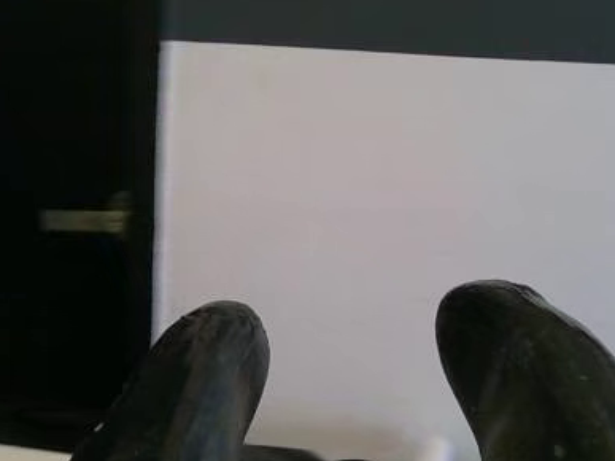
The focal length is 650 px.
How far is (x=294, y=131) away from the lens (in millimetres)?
510

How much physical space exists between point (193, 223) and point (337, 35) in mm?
190

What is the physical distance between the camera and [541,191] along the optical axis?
46.5 centimetres

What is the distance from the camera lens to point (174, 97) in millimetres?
534

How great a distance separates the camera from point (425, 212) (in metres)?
0.487

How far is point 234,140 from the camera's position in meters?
0.524

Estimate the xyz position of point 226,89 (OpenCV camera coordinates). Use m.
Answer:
(-0.065, -0.113, 0.522)

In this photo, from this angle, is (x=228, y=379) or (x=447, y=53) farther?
(x=447, y=53)

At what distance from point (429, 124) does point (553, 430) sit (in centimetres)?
43.3

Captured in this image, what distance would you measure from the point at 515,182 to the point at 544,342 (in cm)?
41.8

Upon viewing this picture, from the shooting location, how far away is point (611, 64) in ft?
1.478

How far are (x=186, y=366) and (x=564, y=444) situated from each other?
41 mm

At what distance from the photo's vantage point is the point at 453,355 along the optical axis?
0.095m

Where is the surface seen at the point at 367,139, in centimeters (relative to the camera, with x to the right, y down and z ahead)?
(4.6, -6.9, 49.5)

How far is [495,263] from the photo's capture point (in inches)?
18.73

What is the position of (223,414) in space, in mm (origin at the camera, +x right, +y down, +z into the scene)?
(-9, 20, 70)

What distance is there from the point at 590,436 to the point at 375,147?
17.37 inches

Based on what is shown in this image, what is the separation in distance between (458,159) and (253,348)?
0.415 m

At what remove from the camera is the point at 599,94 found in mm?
453
